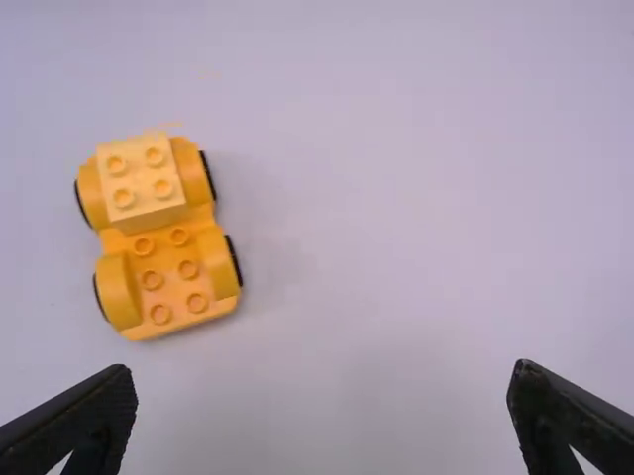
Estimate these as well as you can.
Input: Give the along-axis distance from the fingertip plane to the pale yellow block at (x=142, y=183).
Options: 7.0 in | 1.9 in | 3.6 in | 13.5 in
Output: 3.6 in
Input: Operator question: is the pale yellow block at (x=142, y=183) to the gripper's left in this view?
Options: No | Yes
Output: Yes
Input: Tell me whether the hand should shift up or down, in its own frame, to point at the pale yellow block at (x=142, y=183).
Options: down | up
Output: up
